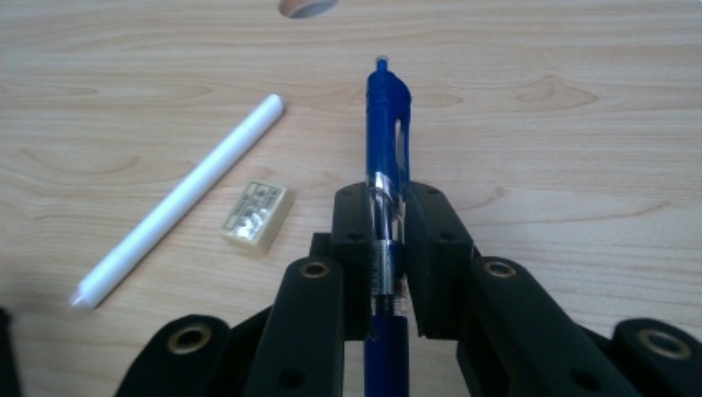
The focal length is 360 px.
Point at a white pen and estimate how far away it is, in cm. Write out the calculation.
Position in the image: (125, 255)
Edge pixels: (74, 307), (282, 100)
Apparent span = √((282 - 74)² + (307 - 100)²) = 293 px
Actual span ≈ 14.5 cm
Depth = focal length × actual span / apparent span = 360 × 14.5 / 293 = 17.8 cm
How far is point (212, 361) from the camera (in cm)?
5.4
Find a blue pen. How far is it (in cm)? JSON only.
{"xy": [388, 98], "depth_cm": 12.8}
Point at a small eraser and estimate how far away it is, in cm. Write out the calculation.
Position in the image: (259, 212)
Edge pixels: (240, 247), (273, 186)
Apparent span = √((273 - 240)² + (247 - 186)²) = 69 px
Actual span ≈ 3.3 cm
Depth = focal length × actual span / apparent span = 360 × 3.3 / 69 = 17.2 cm
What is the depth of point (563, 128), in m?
0.18
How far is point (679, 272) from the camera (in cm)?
13.6
